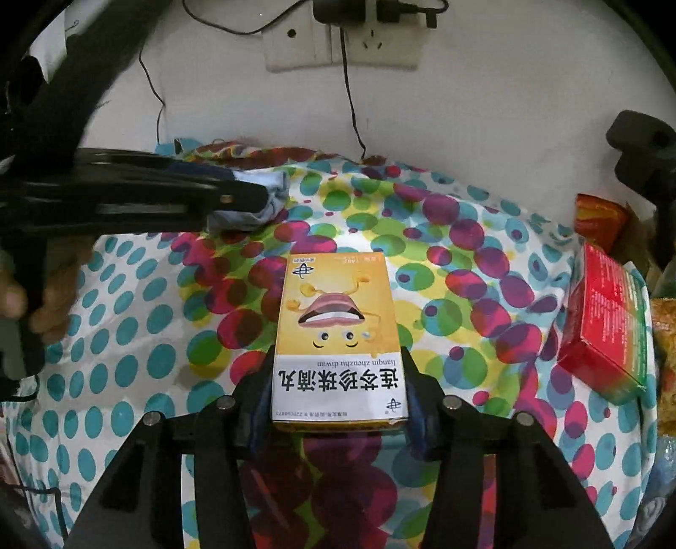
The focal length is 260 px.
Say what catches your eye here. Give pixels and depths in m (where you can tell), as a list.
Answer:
- red box (609, 330)
- yellow medicine box (338, 338): 0.102 m
- polka-dot cloth (126, 338): 0.143 m

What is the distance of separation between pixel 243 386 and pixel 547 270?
0.210 meters

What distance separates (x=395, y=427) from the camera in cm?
8.8

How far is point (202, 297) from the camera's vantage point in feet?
0.531

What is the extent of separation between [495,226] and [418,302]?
10.1 cm

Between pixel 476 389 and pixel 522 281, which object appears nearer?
pixel 476 389

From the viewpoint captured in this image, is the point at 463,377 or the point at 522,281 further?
the point at 522,281

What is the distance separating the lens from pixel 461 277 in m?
0.159

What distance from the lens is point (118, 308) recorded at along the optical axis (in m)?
0.161

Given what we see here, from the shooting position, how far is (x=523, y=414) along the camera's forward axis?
2.40 inches

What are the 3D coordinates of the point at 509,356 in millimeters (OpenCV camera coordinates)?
(97, 38, 120)

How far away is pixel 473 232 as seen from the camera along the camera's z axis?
0.581ft

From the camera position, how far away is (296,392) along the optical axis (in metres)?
0.088

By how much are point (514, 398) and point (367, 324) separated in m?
0.091

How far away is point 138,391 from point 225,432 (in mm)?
108

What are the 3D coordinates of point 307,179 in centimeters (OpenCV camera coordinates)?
(-2.8, -10.2, 23.2)

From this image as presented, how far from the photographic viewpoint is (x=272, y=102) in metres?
0.284

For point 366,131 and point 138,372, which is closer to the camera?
point 138,372
